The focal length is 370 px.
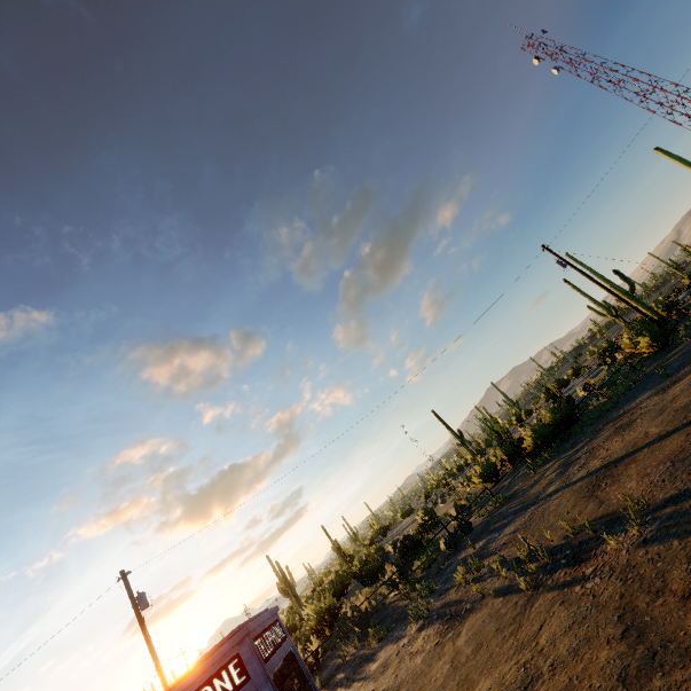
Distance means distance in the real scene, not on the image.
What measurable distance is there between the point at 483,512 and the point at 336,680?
28.8ft

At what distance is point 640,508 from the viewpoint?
22.2ft

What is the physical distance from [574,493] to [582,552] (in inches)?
149

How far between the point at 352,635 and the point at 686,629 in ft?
52.5

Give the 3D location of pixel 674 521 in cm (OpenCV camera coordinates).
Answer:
(494, 265, 558)

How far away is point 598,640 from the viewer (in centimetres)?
467

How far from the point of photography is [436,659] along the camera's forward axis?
7.87m

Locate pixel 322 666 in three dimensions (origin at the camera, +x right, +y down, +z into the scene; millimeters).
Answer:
(-934, 13194, 15329)

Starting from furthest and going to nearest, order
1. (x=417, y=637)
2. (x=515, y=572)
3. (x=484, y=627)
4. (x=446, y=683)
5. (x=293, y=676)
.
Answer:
(x=417, y=637) → (x=515, y=572) → (x=484, y=627) → (x=446, y=683) → (x=293, y=676)

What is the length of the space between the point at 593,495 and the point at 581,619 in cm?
474

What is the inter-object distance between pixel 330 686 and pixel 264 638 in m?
12.9

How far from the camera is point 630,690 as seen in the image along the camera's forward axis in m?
3.73

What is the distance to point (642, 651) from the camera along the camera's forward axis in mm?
4028

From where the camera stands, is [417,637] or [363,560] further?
[363,560]

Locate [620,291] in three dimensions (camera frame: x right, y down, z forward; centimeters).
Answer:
(2195, -428, 2926)

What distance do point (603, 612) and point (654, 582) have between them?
787 mm

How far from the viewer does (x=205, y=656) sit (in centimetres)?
227

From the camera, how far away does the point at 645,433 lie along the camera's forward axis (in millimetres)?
10067

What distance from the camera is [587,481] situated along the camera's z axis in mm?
10316

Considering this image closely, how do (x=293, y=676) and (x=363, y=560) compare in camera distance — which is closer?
(x=293, y=676)

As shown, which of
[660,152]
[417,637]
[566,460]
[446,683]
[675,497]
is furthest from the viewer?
[660,152]

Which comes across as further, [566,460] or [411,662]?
[566,460]

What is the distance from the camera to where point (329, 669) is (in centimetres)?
1404
